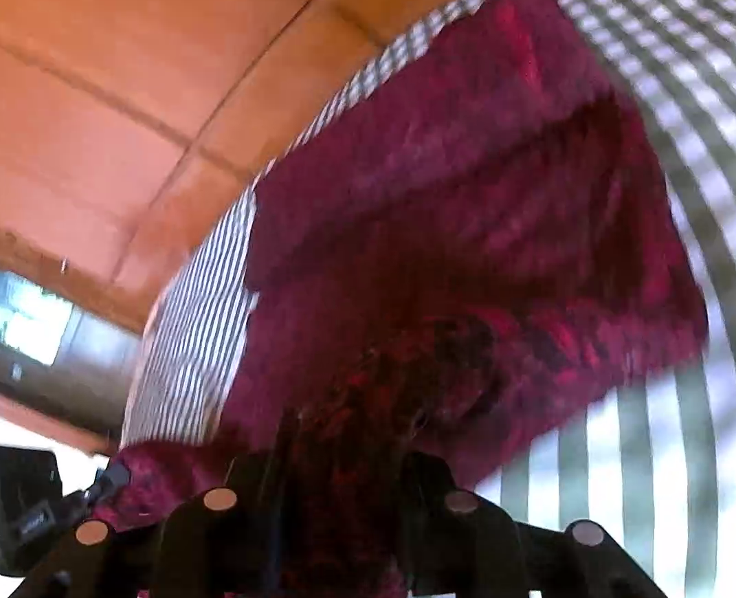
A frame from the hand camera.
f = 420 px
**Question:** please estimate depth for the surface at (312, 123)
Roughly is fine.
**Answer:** About 26 in from the camera.

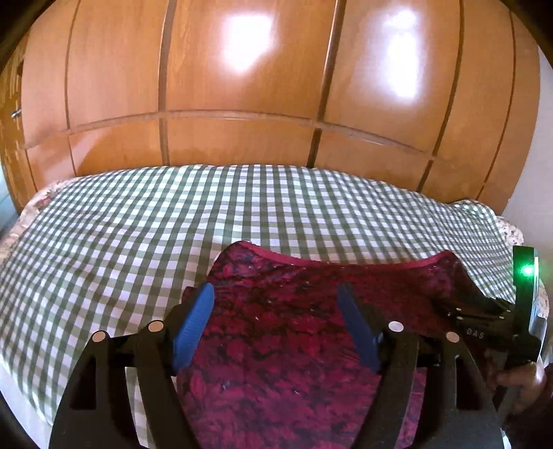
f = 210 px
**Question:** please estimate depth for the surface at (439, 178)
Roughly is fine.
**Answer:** About 22 in from the camera.

